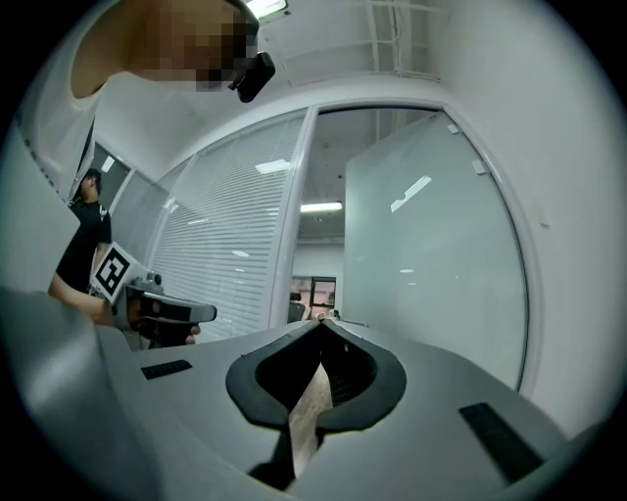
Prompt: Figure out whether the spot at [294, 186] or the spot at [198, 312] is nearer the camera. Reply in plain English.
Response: The spot at [198, 312] is closer to the camera.

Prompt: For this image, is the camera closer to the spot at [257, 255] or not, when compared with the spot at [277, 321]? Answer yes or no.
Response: no

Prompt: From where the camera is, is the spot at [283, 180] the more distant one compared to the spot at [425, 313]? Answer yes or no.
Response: yes

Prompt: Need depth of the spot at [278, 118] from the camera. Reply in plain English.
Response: That's 832 mm.

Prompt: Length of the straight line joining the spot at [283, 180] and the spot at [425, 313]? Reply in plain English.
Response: It's about 715 mm.

